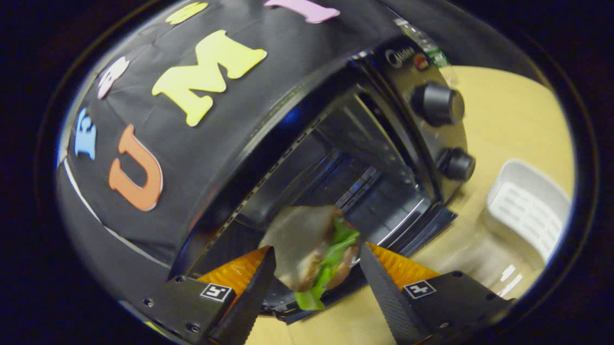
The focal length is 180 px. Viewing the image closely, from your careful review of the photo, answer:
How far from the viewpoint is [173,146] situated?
0.49 metres

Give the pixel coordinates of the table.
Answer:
[503, 106]

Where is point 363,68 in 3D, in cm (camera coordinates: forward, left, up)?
(8.0, -3.2, 6.9)

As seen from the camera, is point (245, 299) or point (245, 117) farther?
point (245, 117)

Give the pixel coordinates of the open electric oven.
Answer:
(340, 160)

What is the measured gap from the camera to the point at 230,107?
491 millimetres

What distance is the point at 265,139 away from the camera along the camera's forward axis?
0.278 ft

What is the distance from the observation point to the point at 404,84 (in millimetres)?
82

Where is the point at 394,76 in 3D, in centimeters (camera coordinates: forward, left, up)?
(7.9, -5.2, 6.6)

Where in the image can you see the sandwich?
[311,249]

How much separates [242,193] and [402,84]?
12.0 cm

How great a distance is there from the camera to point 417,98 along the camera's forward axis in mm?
86

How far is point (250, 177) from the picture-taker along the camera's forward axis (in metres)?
0.09

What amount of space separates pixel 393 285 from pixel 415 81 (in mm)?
136

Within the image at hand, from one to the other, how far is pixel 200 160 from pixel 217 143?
0.10m

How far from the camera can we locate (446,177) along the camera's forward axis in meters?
0.12

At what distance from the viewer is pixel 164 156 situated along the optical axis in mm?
494

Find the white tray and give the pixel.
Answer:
[530,214]

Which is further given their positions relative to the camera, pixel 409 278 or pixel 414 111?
pixel 414 111

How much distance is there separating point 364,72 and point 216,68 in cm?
56.9

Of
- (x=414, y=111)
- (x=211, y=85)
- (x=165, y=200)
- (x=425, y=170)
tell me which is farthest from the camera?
(x=165, y=200)
